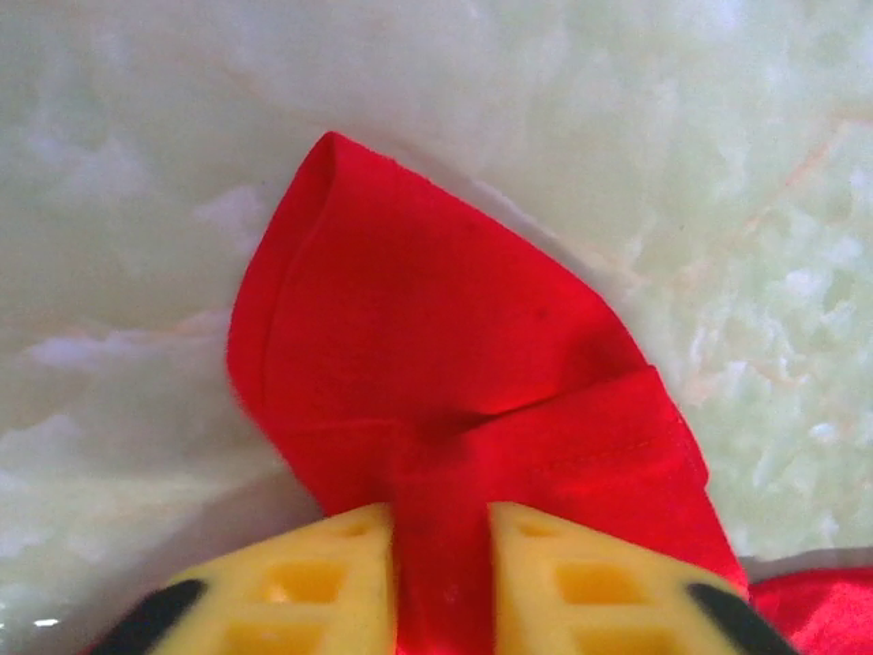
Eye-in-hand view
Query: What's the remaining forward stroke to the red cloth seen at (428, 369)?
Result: Roughly 0.7 inches ahead of the tips.
